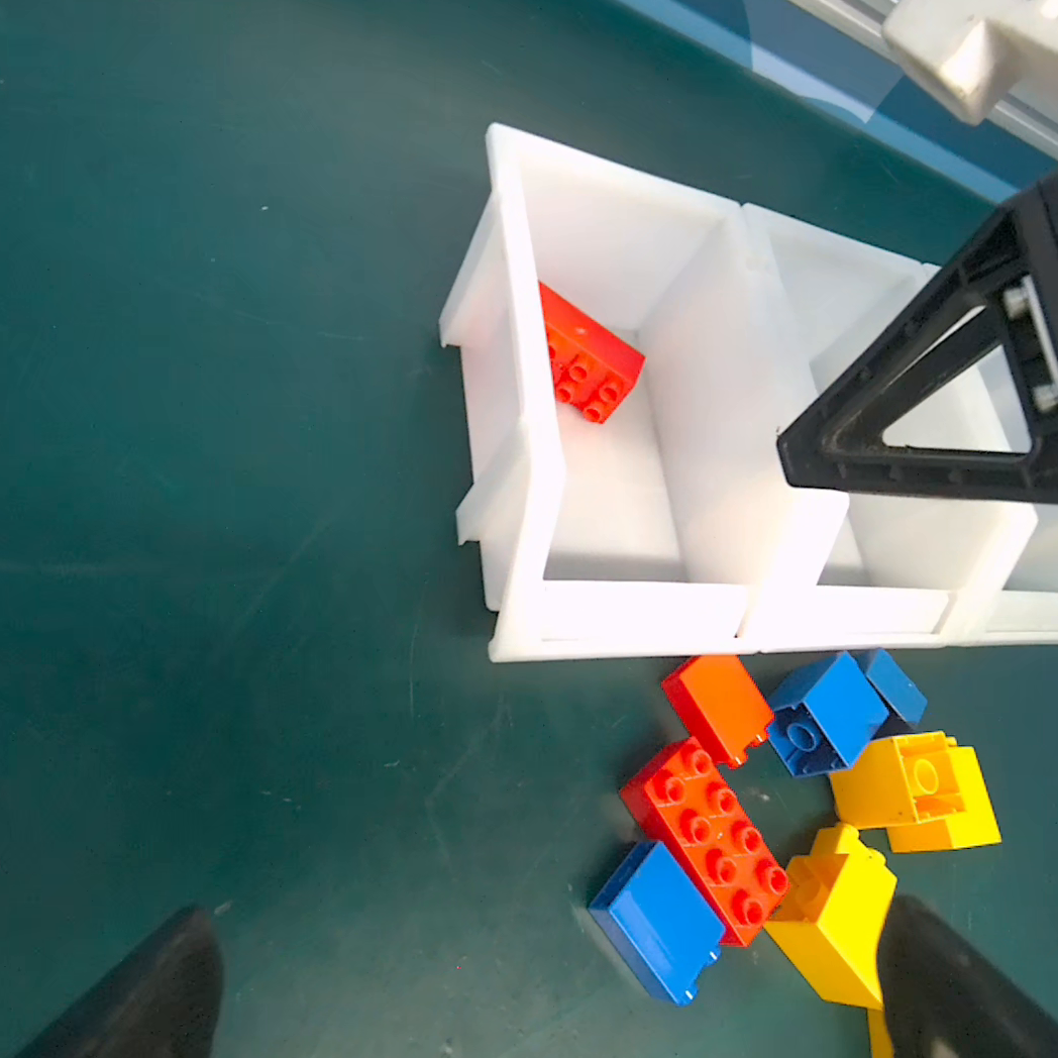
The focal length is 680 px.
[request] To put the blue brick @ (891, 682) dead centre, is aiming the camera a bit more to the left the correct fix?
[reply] no
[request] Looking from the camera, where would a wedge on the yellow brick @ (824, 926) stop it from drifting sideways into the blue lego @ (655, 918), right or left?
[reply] left
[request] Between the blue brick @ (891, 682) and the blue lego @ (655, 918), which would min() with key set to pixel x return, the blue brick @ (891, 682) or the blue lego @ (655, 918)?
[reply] the blue lego
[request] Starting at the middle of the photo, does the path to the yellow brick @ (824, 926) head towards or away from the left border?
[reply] away from
